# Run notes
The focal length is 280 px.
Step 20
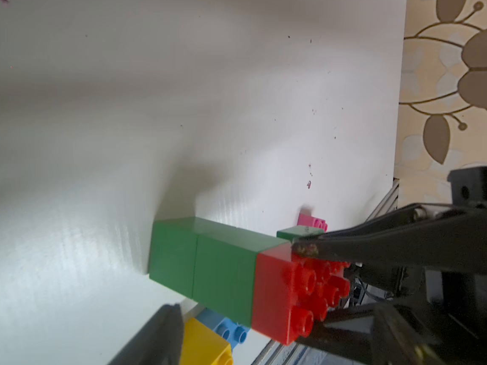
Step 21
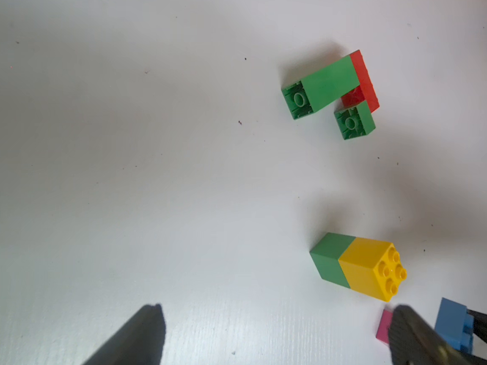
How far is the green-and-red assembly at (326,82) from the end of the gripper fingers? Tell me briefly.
About 21.5 cm straight-line.
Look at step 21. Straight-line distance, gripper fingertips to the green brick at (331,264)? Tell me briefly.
About 17.4 cm straight-line.
